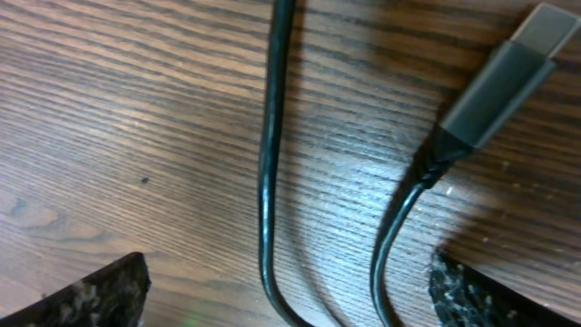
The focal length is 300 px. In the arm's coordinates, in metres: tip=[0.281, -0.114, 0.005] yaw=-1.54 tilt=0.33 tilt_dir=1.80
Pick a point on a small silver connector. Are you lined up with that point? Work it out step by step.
Small silver connector: at (547, 28)
Where the gripper would land: (302, 236)
Gap right in the image ≈ 0.048 m
Gap up in the image ≈ 0.072 m
Image right, in the arm's axes = (cos(yaw), sin(yaw)) = (cos(-1.54), sin(-1.54)) = (0.031, -1.000)
Image up, in the arm's axes = (-sin(yaw), cos(yaw)) = (1.000, 0.031)
Move = gap right * image right + gap up * image up = 0.048 * (0.031, -1.000) + 0.072 * (1.000, 0.031) = (0.073, -0.046) m
New position = tip + move = (0.281, -0.114) + (0.073, -0.046) = (0.354, -0.160) m
Length of the move = sqrt(0.073^2 + (-0.046)^2) = 0.086 m
Lined up (within 0.02 m)? 0.086 >= 0.02, so no
